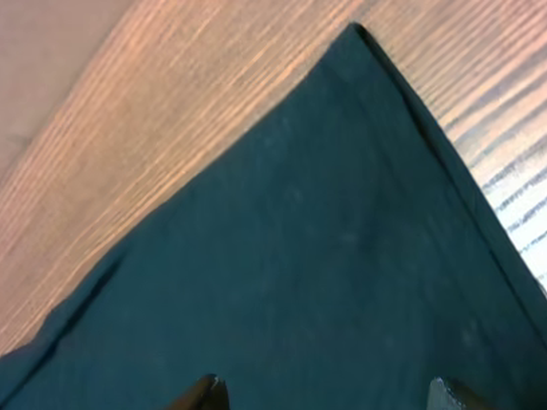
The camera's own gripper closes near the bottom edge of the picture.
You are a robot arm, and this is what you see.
How much more forward travel do the fingers need to be level with the dark cloth at (322, 279) (inches)? Answer: Around 4.4in
To get my fingers lined up with the dark cloth at (322, 279), which way and how far do I move sideways (inches)? Answer: 0.1in to the left
